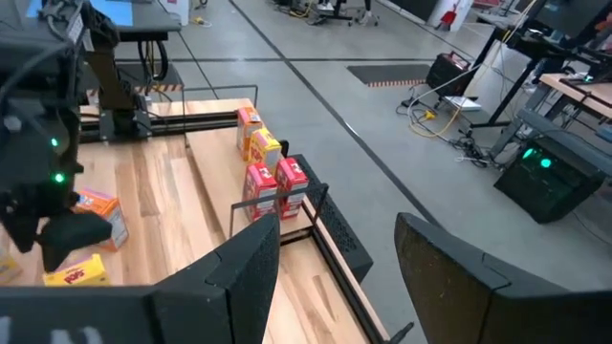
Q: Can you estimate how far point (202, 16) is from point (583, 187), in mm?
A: 4303 millimetres.
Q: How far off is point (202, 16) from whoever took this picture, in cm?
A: 395.4 centimetres.
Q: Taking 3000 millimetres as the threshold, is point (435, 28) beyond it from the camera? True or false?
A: True.
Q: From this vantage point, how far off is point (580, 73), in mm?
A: 2485 millimetres.
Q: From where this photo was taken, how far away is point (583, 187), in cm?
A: 209.9 centimetres.
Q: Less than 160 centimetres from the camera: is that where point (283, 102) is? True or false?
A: False.
